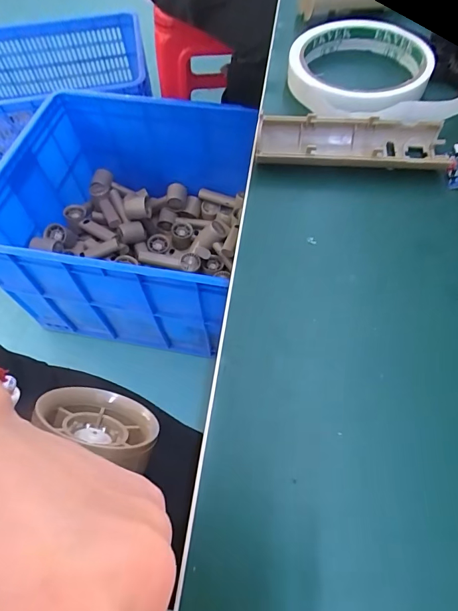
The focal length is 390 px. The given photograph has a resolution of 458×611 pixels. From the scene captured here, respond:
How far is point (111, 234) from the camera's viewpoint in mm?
951

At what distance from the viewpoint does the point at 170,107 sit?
0.839 meters

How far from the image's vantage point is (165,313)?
770mm

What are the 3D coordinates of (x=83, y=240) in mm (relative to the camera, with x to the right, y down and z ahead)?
(-357, -160, 951)

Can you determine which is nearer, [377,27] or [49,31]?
[377,27]

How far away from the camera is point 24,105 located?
0.925 meters

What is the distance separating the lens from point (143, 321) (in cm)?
82.7

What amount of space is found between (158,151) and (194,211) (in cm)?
17.4

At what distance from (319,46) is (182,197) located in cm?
77.2

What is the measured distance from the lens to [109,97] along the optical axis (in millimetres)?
879

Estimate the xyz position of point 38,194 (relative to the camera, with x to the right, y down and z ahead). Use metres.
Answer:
(-0.424, -0.246, 0.865)

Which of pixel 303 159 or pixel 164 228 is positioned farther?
pixel 164 228

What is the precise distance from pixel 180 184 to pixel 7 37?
64.5 centimetres

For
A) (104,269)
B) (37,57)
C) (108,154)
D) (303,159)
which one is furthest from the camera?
(37,57)

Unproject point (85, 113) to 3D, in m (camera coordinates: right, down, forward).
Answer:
(-0.341, -0.454, 0.920)

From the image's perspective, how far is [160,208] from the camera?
1.049m

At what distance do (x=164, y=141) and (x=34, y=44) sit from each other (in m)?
0.540

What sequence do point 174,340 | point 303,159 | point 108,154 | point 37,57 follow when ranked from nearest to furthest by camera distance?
1. point 303,159
2. point 174,340
3. point 108,154
4. point 37,57

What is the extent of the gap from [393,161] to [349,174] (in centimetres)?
2.4

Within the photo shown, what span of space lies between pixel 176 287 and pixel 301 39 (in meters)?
0.459

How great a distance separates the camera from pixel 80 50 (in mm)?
1091

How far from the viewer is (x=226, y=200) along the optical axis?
1009 millimetres

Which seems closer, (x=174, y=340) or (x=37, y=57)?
(x=174, y=340)
